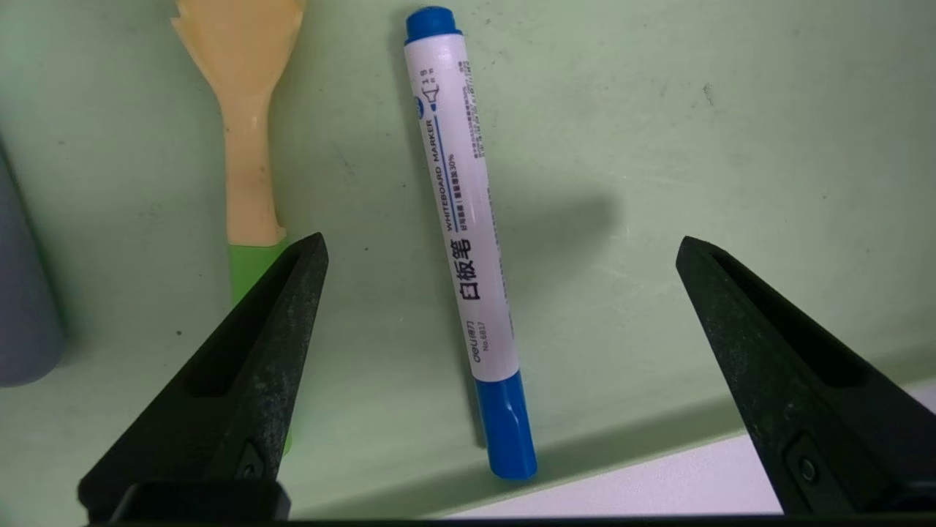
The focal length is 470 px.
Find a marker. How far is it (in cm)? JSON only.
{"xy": [436, 55], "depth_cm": 12.1}
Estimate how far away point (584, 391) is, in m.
0.17
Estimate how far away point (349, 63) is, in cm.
13.5
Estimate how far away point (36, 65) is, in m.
0.13
